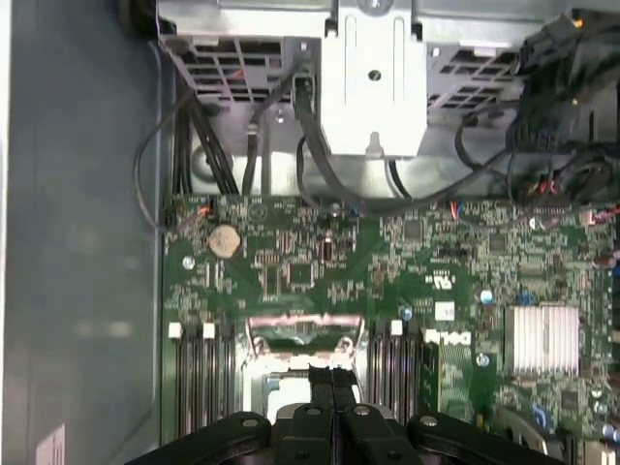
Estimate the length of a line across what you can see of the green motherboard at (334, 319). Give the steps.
Real size ≈ 30.1 cm
Edge pixels: (164, 319), (611, 321)
Size in the image = √((611 − 164)² + (321 − 319)²) = 447 px
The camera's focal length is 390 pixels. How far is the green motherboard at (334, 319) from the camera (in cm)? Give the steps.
Distance from the camera = focal length × real size ÷ size in the image = 390 × 30.1 ÷ 447 = 26.3 cm
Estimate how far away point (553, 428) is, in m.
0.258
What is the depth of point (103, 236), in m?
0.175
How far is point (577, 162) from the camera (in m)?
0.242
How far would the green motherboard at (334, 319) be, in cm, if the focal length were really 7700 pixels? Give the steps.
Distance from the camera = focal length × real size ÷ size in the image = 7700 × 30.1 ÷ 447 = 518.5 cm
